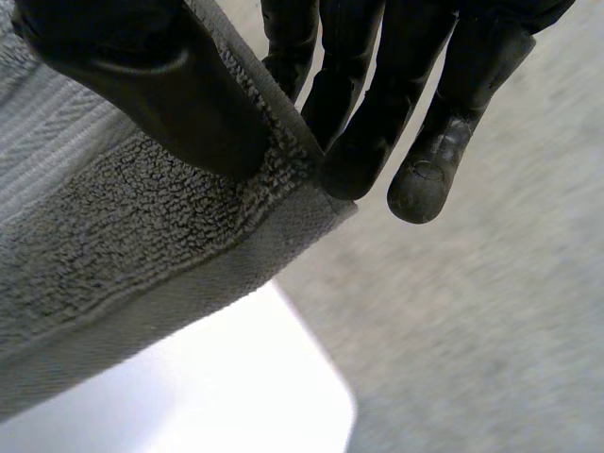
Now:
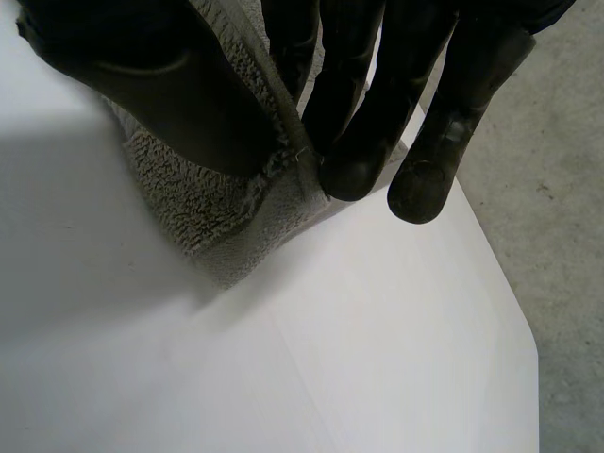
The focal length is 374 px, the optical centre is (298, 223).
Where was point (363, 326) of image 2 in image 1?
out of view
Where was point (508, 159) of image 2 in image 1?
[304, 259]
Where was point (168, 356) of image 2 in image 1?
out of view
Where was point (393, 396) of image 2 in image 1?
out of view
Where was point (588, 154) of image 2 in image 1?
[352, 251]
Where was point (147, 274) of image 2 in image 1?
out of view
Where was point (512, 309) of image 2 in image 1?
[326, 380]
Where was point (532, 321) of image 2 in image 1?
[351, 385]
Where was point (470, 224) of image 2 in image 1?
[280, 317]
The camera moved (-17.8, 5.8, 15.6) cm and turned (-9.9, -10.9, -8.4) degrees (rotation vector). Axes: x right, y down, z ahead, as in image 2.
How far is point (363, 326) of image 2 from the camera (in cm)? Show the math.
Same point in image 1: out of view, so can't triangulate
Depth ~ 23.4 cm
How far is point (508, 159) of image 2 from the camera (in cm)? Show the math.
Same point in image 1: (304, 259)
Lens distortion: small
Corrected for the turn = (304, 259) rotated by (9.9, 10.9, 8.4) degrees = (375, 200)
Disparity in x = 375 - 508 = -133 px
Pixels from centre = 375 - 298 = 77 px
Depth = (focal length * move right - pixels from centre * move ahead) / disparity = (374 * (-17.8) - 77 * 15.6) / (-133) = (-6657.2 - 1201.2) / (-133) = -7858.4 / (-133) = 59.1 cm
